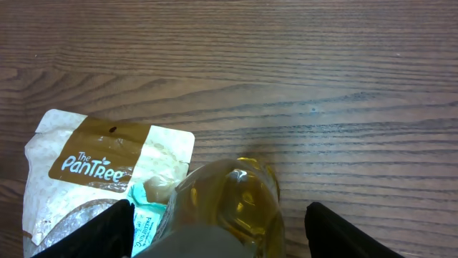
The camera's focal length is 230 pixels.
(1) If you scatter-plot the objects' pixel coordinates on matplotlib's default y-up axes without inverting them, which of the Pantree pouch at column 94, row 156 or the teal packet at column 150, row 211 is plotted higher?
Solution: The teal packet.
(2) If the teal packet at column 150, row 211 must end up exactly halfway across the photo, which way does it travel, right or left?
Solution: Right.
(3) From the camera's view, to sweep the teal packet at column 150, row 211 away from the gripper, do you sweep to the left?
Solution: Yes.
